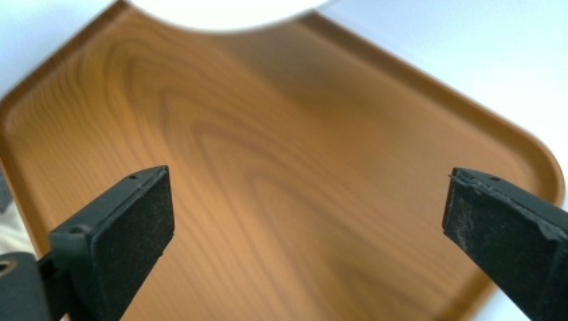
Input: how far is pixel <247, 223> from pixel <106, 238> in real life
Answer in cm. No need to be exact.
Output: 13 centimetres
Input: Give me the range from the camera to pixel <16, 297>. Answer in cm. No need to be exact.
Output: 5 centimetres
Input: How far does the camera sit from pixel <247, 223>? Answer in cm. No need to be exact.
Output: 18 centimetres
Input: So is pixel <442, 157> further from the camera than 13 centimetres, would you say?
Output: Yes
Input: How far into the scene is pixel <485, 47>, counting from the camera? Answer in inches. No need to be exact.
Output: 8 inches
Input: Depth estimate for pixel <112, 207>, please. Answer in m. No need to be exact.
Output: 0.07 metres
